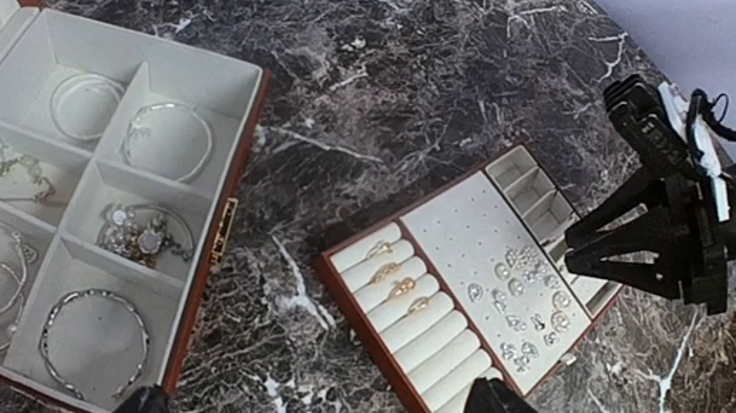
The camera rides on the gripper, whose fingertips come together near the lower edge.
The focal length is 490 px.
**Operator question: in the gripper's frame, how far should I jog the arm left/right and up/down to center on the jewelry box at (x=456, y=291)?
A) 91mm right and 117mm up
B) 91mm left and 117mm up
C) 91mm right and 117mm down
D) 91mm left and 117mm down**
C) 91mm right and 117mm down

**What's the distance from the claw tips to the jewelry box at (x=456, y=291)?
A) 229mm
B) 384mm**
A) 229mm

